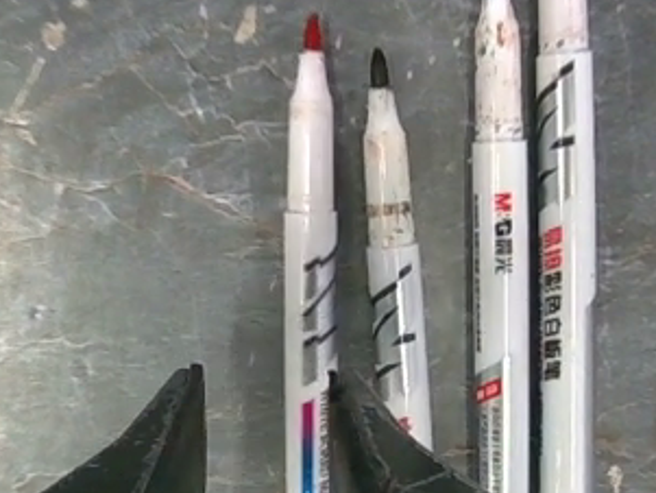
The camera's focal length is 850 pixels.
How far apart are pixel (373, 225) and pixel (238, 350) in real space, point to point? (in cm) about 3.7 centimeters
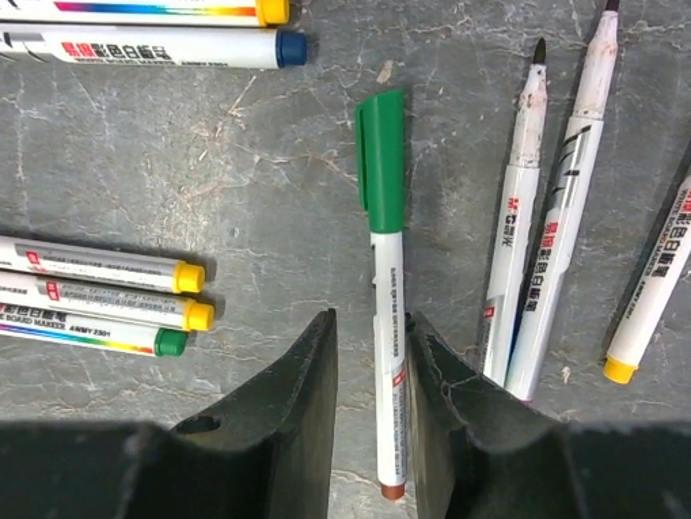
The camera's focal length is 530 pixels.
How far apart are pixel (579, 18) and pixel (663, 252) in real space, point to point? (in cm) about 7.5 centimeters
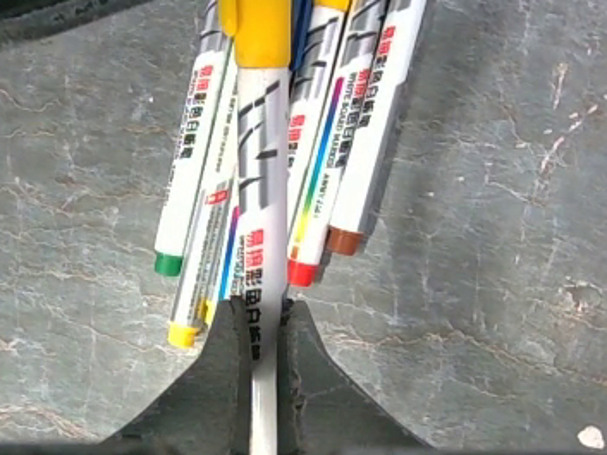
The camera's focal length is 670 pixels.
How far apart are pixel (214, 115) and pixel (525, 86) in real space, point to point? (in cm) about 9.2 centimeters
